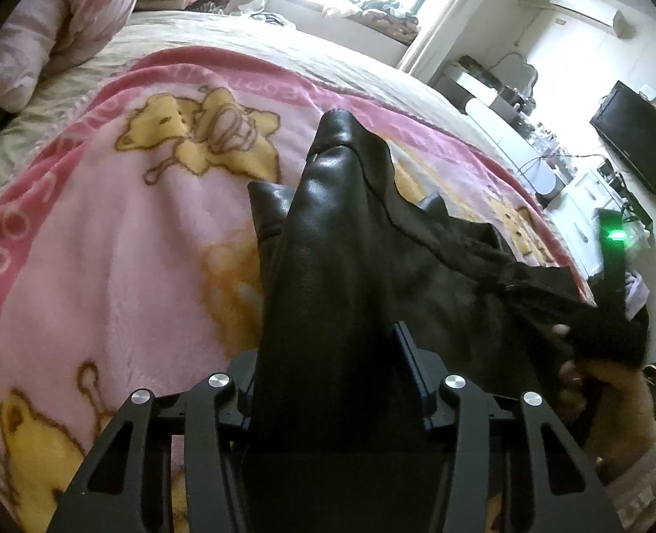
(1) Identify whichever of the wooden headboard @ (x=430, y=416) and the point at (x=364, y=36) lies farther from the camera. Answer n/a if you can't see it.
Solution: n/a
